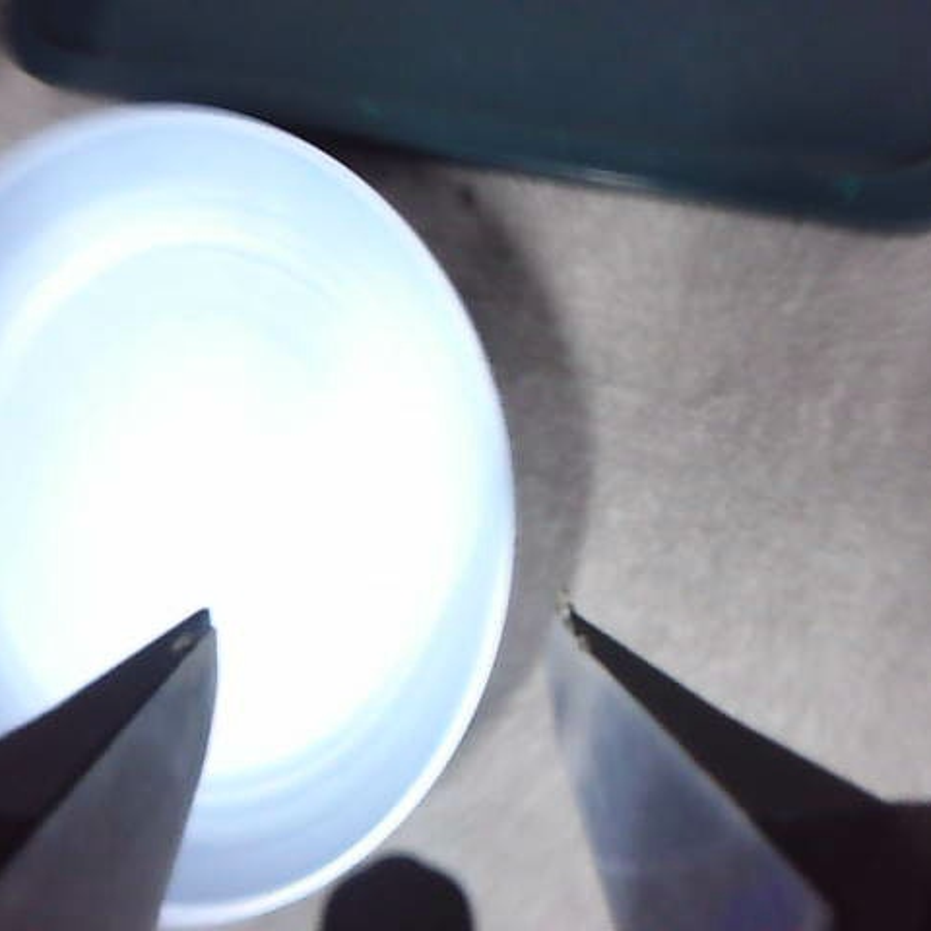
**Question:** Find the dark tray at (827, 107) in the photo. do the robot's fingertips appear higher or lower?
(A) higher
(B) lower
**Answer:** B

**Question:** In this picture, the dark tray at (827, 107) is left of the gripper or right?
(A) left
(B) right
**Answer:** B

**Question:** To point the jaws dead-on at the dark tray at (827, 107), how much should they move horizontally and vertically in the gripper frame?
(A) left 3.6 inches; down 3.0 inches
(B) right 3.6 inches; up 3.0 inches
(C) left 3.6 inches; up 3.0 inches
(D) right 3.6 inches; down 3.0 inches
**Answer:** B

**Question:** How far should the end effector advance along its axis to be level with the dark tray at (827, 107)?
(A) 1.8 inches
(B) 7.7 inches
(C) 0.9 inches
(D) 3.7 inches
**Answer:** D

